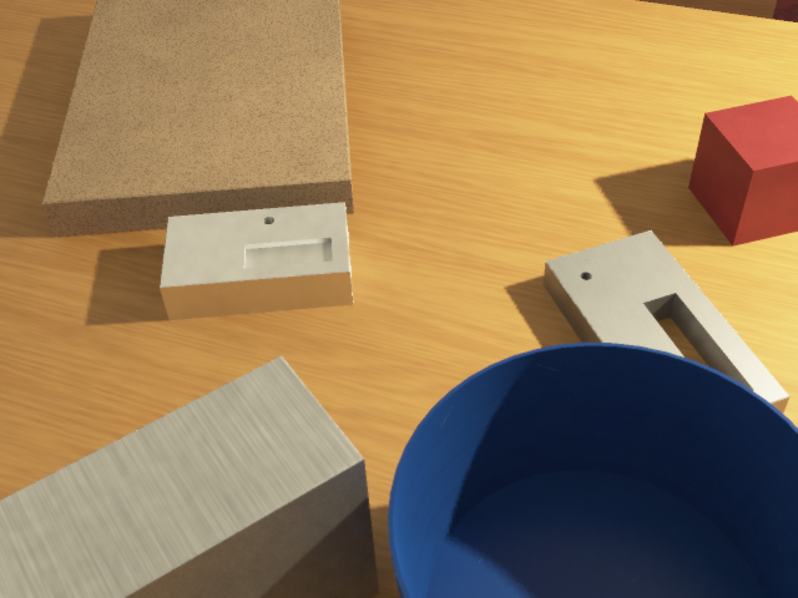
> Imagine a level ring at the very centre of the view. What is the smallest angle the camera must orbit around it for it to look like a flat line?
46 deg
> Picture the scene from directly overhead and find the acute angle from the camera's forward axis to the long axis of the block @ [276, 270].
88 deg
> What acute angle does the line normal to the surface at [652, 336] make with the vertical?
0 deg
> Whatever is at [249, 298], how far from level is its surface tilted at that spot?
90 deg
